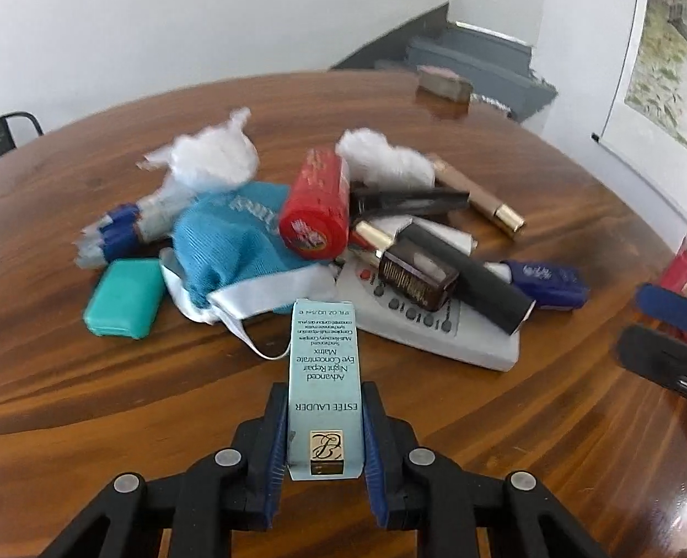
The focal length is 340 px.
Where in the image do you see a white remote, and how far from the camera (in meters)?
(431, 324), 0.160 meters

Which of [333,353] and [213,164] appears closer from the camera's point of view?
[333,353]

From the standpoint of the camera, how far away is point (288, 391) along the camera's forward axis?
10.8cm

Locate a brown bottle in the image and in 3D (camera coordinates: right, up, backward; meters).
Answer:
(417, 272), at (0.035, 0.003, -0.157)

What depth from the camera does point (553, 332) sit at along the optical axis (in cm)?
18.6

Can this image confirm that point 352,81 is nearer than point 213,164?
No

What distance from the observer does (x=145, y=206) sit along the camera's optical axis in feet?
0.621

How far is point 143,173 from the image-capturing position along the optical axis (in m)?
0.280

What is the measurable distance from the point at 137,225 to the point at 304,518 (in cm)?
18.9

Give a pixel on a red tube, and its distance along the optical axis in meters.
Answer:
(318,203), 0.155 meters

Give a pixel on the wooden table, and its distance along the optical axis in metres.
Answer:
(50, 407), 0.117 metres

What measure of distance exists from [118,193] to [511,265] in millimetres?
321

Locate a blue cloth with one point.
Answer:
(227,247)

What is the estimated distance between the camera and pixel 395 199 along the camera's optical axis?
22.0 cm

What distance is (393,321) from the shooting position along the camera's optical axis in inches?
6.35

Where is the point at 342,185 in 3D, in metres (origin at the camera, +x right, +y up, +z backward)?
(0.000, 0.053, -0.186)

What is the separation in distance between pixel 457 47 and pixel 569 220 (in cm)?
194.7

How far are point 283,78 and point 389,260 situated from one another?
56.4 cm

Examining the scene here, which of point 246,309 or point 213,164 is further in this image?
point 213,164

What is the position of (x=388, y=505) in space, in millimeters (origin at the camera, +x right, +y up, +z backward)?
(11, -50, -63)

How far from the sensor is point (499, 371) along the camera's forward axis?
16.3cm

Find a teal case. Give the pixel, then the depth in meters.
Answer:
(124, 299), 0.156 meters

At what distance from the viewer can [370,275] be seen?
180 millimetres
